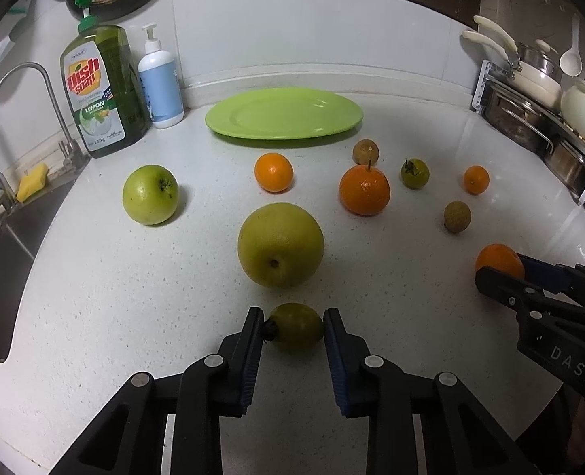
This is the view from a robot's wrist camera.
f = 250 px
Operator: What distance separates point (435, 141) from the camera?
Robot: about 30.7 centimeters
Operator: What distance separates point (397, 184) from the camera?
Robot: about 22.8 centimeters
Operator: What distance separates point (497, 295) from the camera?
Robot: about 11.1 centimeters
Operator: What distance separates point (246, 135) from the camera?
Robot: about 25.4 centimeters
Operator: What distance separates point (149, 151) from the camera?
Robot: about 29.4 centimeters
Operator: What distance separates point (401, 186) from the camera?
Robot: about 22.6 centimeters
